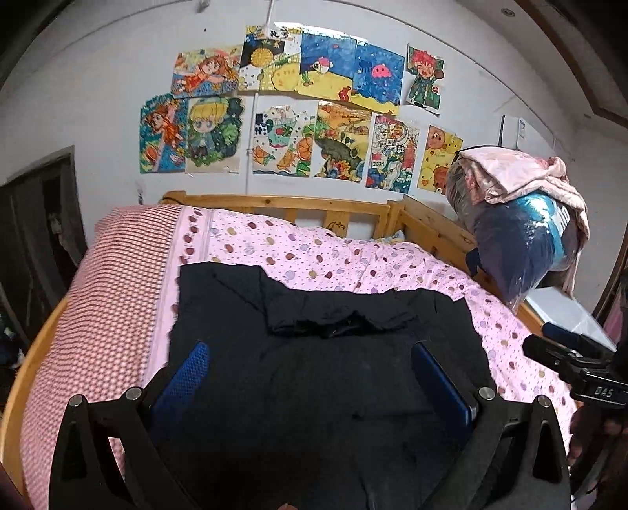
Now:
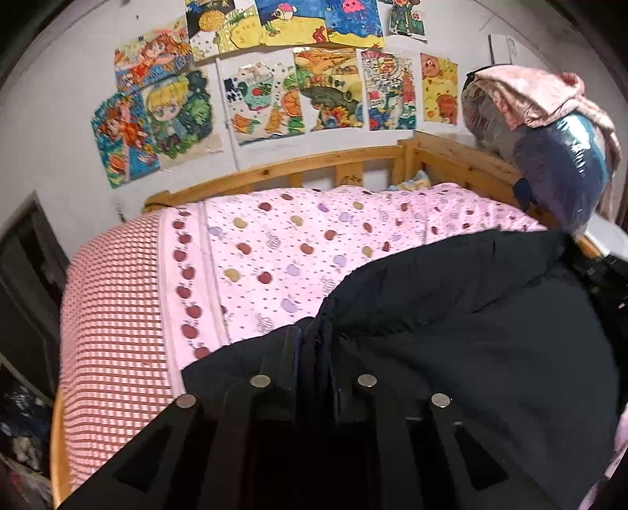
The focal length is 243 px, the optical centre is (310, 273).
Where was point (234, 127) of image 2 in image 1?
[253, 156]
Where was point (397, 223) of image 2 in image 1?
[346, 261]
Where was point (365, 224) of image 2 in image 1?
[318, 256]
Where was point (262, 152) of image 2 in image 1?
[269, 183]
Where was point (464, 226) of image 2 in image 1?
[401, 276]
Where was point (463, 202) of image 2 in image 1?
[410, 258]
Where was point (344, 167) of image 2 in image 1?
[333, 213]
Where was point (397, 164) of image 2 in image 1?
[381, 221]
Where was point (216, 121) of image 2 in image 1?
[240, 146]
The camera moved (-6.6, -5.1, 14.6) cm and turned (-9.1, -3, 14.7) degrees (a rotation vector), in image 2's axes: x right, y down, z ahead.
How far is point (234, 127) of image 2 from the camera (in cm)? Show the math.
In image 1: (253, 156)
Lens distortion: too large to triangulate
Estimated depth ≈ 74.7 cm
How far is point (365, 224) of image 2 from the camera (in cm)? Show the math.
In image 1: (318, 256)
Lens distortion: small
Corrected for the turn = (318, 256) rotated by (9.1, 3, -14.7) degrees = (321, 214)
Parallax in x = 321 − 365 = -44 px
Pixels from centre = 321 − 310 = 11 px
Depth = (focal length × move right − pixels from centre × move ahead) / parallax = (243 × (-6.6) − 11 × 14.6) / (-44) = (-1603.8 − 160.6) / (-44) = -1764.4 / (-44) = 40.1 cm
